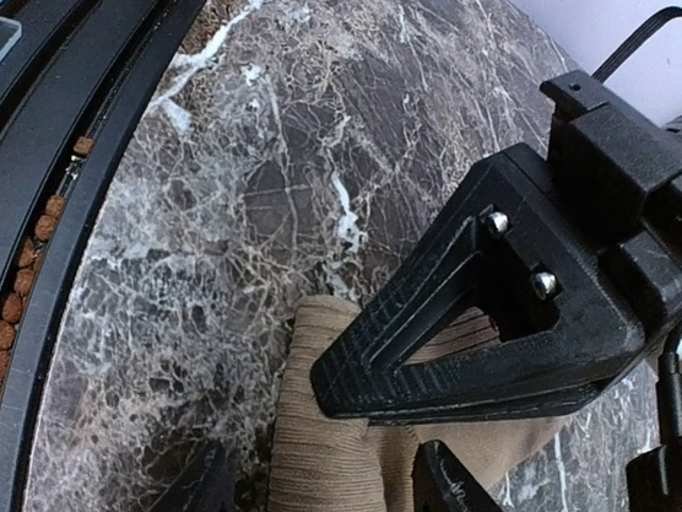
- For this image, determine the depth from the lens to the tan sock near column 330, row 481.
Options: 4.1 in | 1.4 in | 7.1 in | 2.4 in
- 4.1 in
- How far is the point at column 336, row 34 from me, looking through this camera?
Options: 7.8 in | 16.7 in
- 7.8 in
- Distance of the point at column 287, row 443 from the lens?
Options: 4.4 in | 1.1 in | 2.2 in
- 4.4 in
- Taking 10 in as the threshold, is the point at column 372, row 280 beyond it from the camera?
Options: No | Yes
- No
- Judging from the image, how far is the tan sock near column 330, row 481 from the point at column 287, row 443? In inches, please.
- 0.6 in
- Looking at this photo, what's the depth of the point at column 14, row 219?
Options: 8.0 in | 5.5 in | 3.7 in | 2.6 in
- 3.7 in
